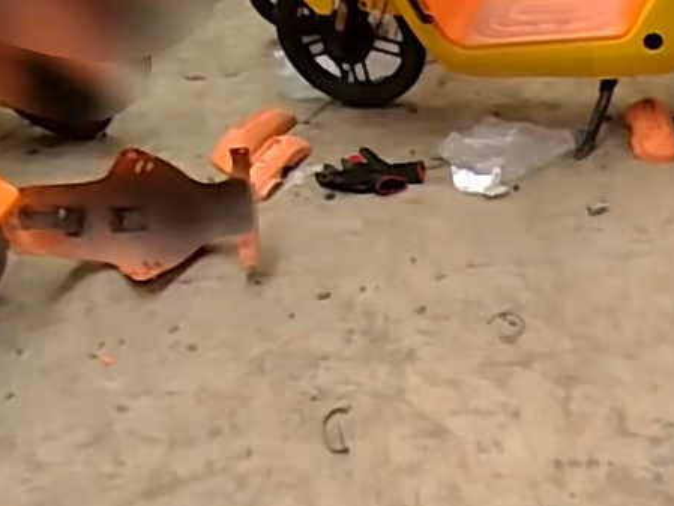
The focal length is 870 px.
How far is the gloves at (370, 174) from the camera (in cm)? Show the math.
Opposite edges: (314, 173), (424, 180)
True span ≈ 23.7 cm
Apparent span = √((424 - 314)² + (180 - 173)²) = 110 px
Depth = focal length × true span / apparent span = 870 × 23.7 / 110 = 187.4 cm
